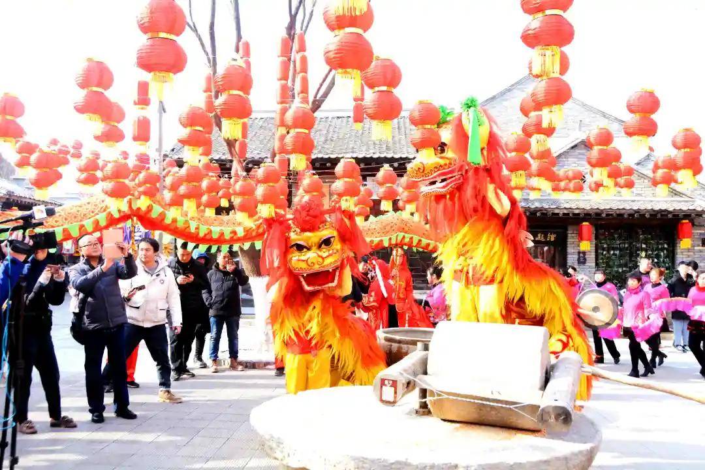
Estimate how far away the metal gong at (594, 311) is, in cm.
315.0
